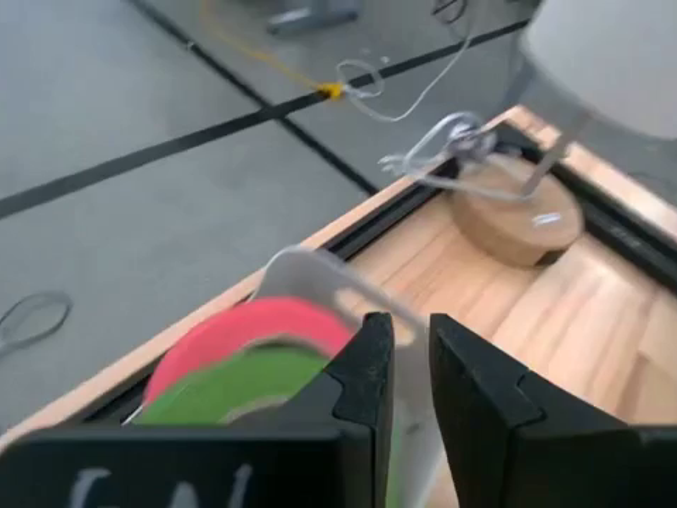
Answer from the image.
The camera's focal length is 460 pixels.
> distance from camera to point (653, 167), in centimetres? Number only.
249.7
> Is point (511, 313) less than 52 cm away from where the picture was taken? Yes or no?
yes
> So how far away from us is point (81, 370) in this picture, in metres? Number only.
1.118
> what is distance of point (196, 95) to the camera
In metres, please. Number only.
1.924
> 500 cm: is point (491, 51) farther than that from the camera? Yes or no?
no
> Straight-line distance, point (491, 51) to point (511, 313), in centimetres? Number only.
306.0
